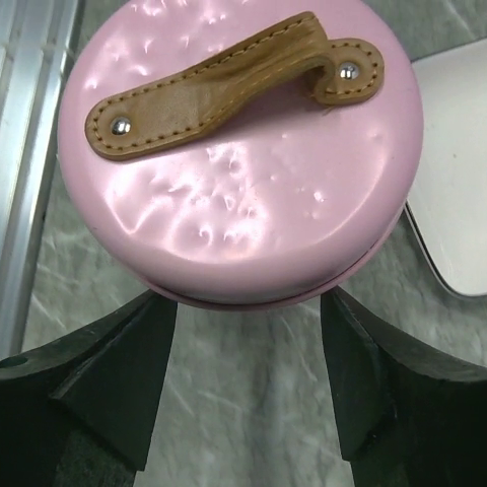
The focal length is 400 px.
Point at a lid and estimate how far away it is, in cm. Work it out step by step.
Location: (239, 187)
Opposite edges: (59, 154), (419, 154)
Size in pixels = 419 - 59 = 360 px
True size: about 9.7 cm
Distance = focal length * true size / size in pixels = 400 * 9.7 / 360 = 10.8 cm
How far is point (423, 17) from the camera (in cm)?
29.5
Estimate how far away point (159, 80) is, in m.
0.105
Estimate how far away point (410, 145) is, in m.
0.104
